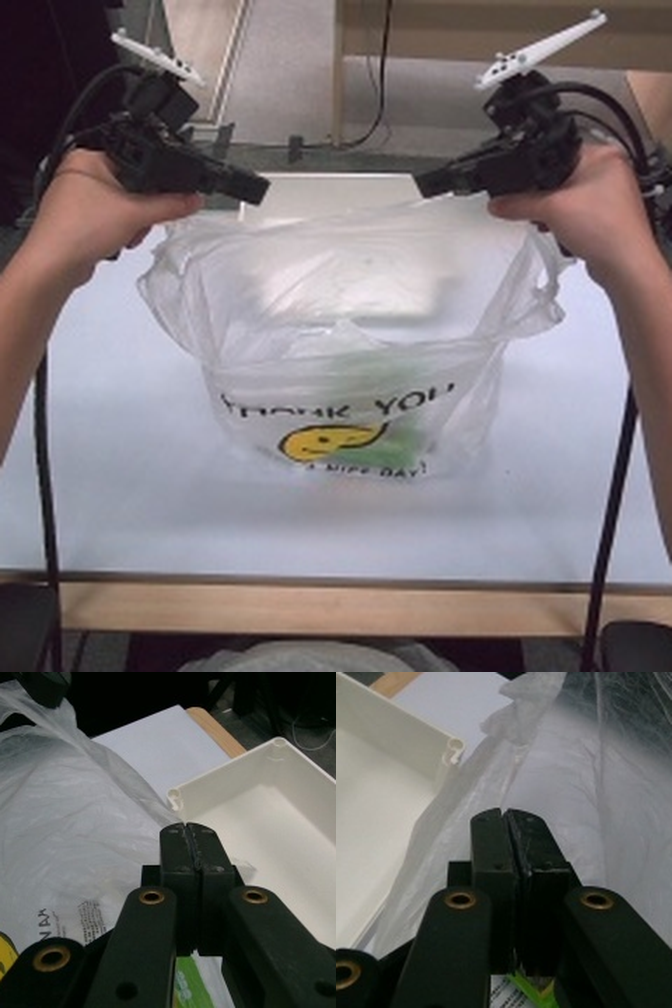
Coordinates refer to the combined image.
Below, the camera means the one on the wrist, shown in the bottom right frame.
depth margin the point at (354, 894) over the point at (645, 742): 16.1 cm
the point at (575, 907) range from camera: 7.4 cm
straight-line distance the point at (575, 907) to the point at (477, 846): 3.0 cm
lens-to-point at (413, 785) distance: 45.0 cm
est. distance the point at (463, 709) to the point at (637, 688): 38.4 cm
the point at (413, 785) → the point at (645, 742) length: 30.5 cm
more distant: the point at (637, 688) or the point at (477, 846): The point at (637, 688)
the point at (463, 709) observed depth: 54.3 cm
